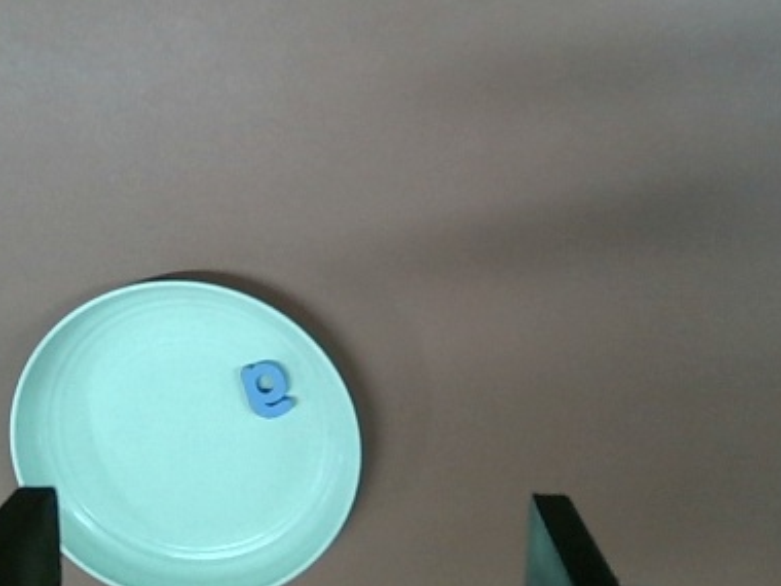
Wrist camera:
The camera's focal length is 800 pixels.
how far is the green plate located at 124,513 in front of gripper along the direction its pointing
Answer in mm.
305 mm
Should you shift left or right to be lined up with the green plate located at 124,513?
left
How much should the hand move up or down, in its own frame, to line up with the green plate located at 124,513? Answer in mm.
134 mm down
